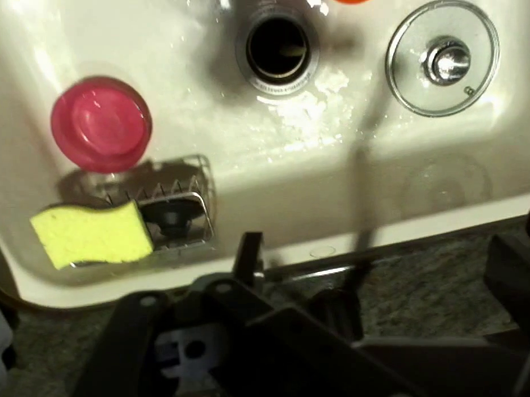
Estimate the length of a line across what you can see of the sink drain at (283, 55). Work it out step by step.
Actual span ≈ 10.9 cm
Edge pixels: (245, 26), (311, 76)
Span in pixels = √((311 - 245)² + (76 - 26)²) = 83 px
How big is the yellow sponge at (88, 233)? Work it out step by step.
Actual span ≈ 11.6 cm
Edge pixels: (40, 239), (146, 228)
Span in pixels = √((146 - 40)² + (239 - 228)²) = 107 px
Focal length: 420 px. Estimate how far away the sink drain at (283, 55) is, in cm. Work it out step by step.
Distance from the camera = focal length × actual span / span in pixels = 420 × 10.9 / 83 = 55.2 cm
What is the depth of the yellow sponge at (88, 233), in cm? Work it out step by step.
Distance from the camera = focal length × actual span / span in pixels = 420 × 11.6 / 107 = 45.5 cm
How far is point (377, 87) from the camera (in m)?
0.59
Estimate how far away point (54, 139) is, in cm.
56.2
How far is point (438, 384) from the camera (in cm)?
8.4
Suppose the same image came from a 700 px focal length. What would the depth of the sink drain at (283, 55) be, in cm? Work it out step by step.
Distance from the camera = focal length × actual span / span in pixels = 700 × 10.9 / 83 = 91.9 cm
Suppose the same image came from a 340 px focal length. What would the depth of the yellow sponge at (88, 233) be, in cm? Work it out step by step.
Distance from the camera = focal length × actual span / span in pixels = 340 × 11.6 / 107 = 36.9 cm
